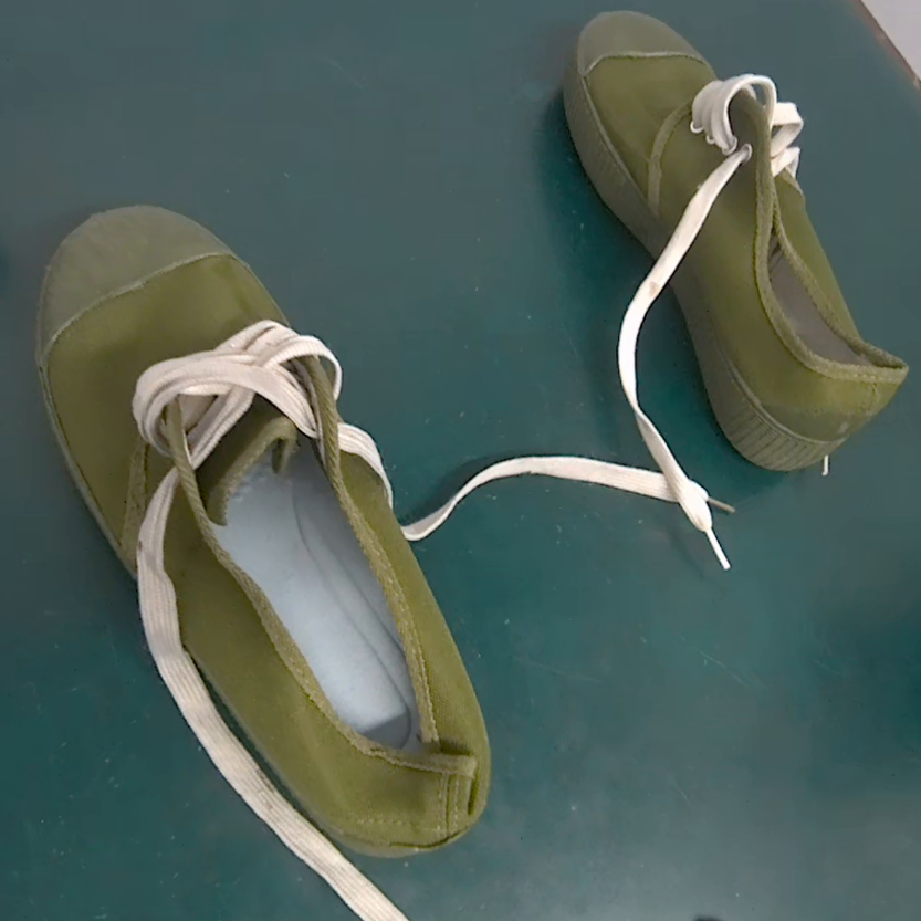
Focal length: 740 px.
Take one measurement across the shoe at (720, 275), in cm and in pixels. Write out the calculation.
Real size ≈ 26.9 cm
Edges: (610, 12), (801, 467)
Size in pixels = √((801 − 610)² + (467 − 12)²) = 493 px
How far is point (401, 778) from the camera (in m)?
0.240
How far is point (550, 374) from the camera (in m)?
0.370
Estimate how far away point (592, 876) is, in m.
0.296
